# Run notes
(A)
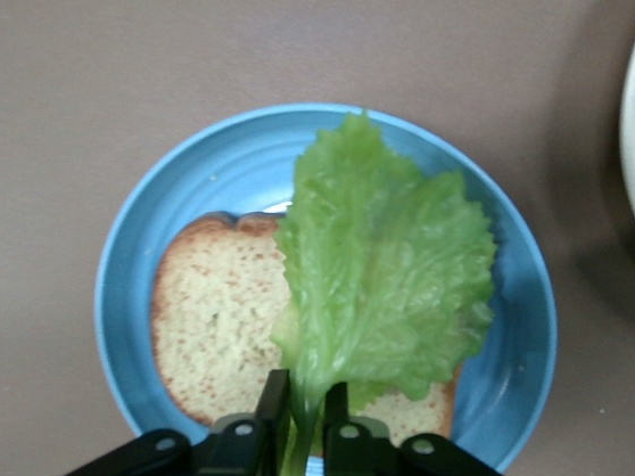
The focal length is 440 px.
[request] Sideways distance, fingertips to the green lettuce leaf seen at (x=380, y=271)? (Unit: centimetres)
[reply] Right: 2.4cm
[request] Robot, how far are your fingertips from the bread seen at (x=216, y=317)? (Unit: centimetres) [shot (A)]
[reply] Roughly 5.3cm
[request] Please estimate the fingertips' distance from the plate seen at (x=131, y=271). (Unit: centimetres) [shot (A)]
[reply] Roughly 10.4cm
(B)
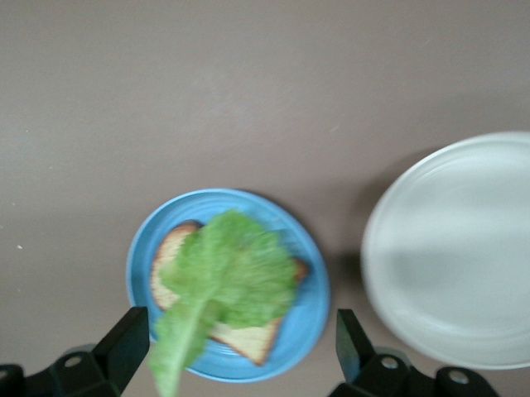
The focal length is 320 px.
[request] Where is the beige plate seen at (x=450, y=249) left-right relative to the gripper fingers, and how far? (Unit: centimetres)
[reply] Right: 17.1cm
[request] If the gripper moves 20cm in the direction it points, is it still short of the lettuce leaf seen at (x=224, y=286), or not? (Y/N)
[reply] N
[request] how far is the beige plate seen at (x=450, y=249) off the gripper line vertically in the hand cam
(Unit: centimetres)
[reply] Up: 0.4cm
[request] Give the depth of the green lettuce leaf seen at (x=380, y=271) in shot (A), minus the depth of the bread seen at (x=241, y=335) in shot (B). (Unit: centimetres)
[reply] -16.4cm
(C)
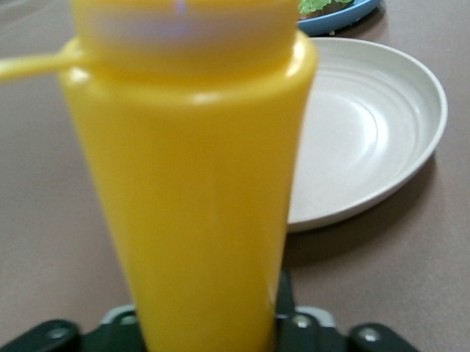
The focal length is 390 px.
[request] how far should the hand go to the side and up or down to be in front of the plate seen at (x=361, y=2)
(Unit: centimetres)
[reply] Right: 11.2cm, up: 17.0cm
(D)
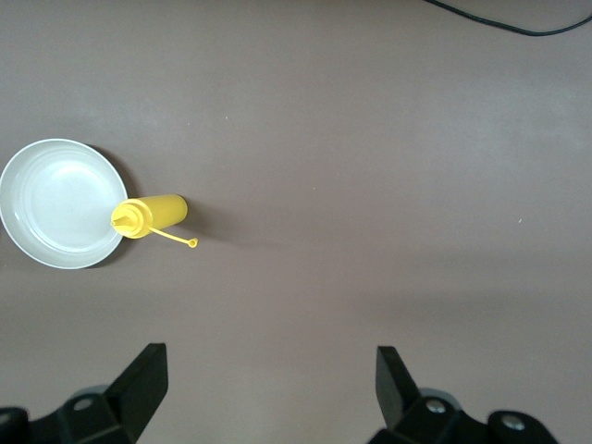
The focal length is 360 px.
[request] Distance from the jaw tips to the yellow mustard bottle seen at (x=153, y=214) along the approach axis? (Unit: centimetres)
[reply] Roughly 27.7cm
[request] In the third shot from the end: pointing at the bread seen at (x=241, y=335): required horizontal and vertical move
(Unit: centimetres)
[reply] Left: 1.3cm, down: 8.7cm
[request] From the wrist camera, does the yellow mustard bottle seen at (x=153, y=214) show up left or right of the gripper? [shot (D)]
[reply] Left
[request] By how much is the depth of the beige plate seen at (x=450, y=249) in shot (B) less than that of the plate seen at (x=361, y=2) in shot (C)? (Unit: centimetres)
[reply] 7.9cm
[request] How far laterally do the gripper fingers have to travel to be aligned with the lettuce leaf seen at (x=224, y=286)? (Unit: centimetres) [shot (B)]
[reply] Left: 2.5cm
